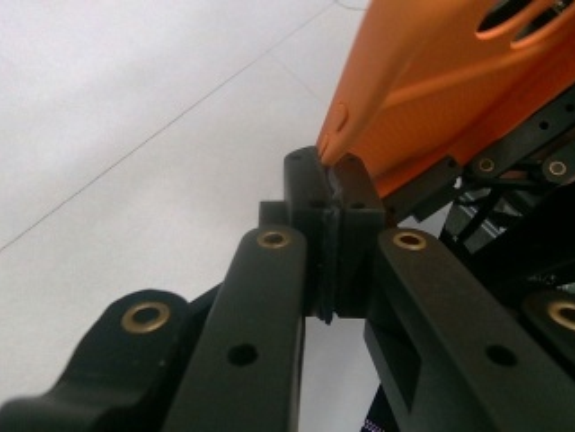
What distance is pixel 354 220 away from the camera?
0.09 m

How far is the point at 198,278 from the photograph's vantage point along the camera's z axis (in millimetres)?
213

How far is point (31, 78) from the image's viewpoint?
21.9 cm

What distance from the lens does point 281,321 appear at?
0.198 ft

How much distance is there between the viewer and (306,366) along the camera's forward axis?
21.9cm

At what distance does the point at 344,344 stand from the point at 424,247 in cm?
17.1

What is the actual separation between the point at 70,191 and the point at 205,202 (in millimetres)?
71

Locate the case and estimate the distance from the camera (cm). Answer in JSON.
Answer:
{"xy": [451, 81], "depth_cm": 10.9}

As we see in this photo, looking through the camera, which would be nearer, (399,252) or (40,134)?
(399,252)

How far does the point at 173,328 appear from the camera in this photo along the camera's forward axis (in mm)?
61

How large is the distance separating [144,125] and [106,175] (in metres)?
0.04

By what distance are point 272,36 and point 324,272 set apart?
281mm

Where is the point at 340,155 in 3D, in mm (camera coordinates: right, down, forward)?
(14, -16, 106)

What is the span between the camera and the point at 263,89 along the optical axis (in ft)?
0.96

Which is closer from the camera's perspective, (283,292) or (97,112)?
(283,292)

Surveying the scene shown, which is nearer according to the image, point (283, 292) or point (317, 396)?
point (283, 292)

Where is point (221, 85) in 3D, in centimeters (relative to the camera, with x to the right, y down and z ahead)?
(-4.6, -9.2, 27.6)

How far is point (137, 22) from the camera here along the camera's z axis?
0.877ft
